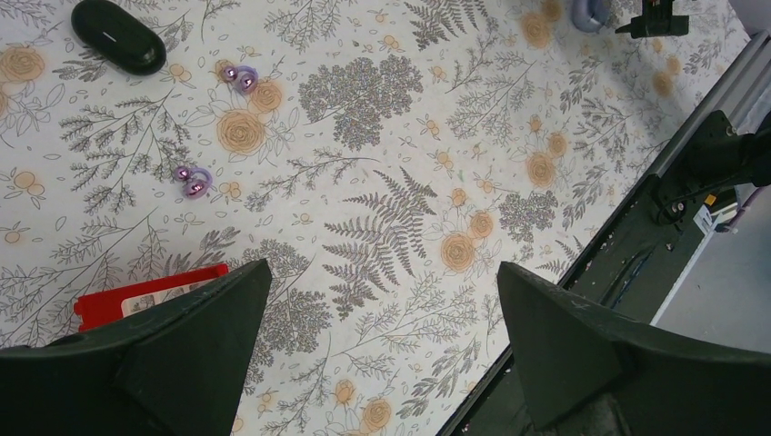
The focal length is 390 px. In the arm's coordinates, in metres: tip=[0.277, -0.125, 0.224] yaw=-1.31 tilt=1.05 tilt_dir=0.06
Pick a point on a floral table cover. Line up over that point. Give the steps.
Floral table cover: at (443, 138)
Going straight down, the gripper lands at: (304, 274)
Offset right in the image ≈ 0.139 m
Offset up in the image ≈ 0.143 m
Image right, in the arm's axes = (cos(yaw), sin(yaw)) = (cos(-1.31), sin(-1.31)) = (0.258, -0.966)
Image up, in the arm's axes = (-sin(yaw), cos(yaw)) = (0.966, 0.258)
Move = offset right · image right + offset up · image up = 0.139 · (0.258, -0.966) + 0.143 · (0.966, 0.258) = (0.174, -0.097) m
Goal = tip + move = (0.277, -0.125) + (0.174, -0.097) = (0.451, -0.222) m
Distance to move = √(0.174² + (-0.097)²) = 0.199 m
Lined up already (within 0.02 m)? 0.199 ≥ 0.02, so no
